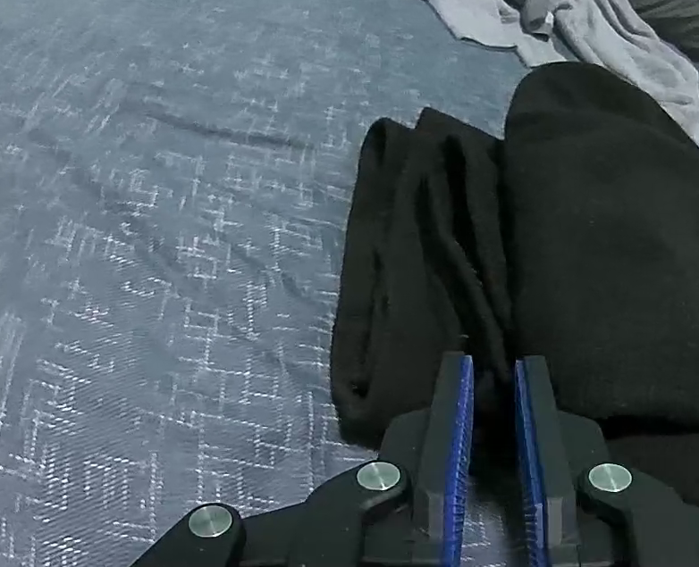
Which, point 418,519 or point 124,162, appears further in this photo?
point 124,162

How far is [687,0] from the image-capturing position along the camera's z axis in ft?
2.357

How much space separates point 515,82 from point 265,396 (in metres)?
0.377

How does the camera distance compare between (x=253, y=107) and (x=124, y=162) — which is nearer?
(x=124, y=162)

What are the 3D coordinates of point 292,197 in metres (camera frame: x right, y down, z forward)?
(-0.027, -0.039, 0.254)

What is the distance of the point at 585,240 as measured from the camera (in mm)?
171

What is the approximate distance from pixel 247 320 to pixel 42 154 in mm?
121

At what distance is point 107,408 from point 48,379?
0.022 m

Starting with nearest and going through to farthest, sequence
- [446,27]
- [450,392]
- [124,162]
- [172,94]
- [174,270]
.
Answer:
[450,392] < [174,270] < [124,162] < [172,94] < [446,27]

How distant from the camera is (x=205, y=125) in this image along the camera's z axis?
0.265m

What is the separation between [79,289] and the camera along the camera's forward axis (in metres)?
0.184

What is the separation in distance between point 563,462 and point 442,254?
5.10 inches

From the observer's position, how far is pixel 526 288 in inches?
6.67

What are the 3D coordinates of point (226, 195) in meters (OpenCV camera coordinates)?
(-0.056, -0.037, 0.239)

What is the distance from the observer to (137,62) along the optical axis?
0.913 feet

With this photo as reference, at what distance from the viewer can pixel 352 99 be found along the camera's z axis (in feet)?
1.069

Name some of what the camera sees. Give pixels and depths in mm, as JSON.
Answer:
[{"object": "blue bedspread", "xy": [42, 150], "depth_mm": 215}, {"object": "black garment", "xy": [650, 257], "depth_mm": 163}]

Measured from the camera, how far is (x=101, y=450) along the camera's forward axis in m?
0.153
